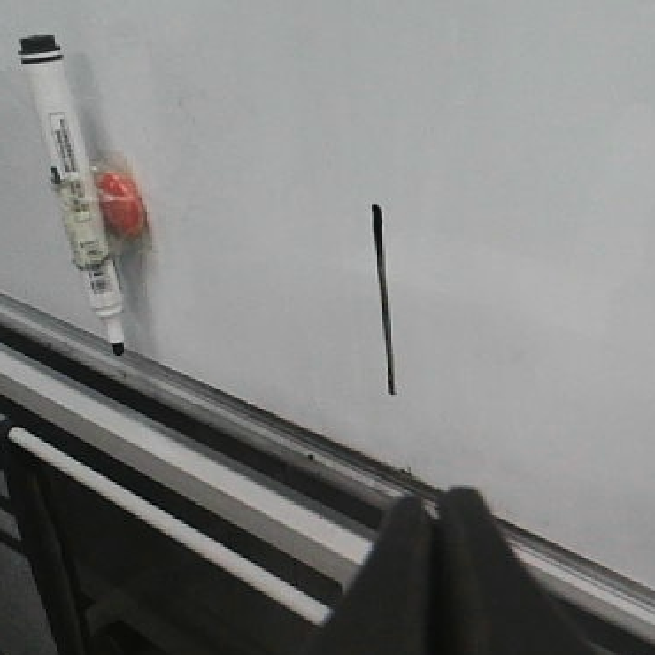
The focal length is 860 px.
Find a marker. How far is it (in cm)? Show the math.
Position in the image: (71, 179)
Opposite edges: (35, 36), (114, 352)
Size in pixels = √((114 − 35)² + (352 − 36)²) = 326 px
True size ≈ 13.5 cm
Distance from the camera = focal length × true size ÷ size in pixels = 860 × 13.5 ÷ 326 = 35.6 cm
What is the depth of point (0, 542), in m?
0.636
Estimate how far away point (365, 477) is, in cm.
34.4
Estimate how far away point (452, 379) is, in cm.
29.6
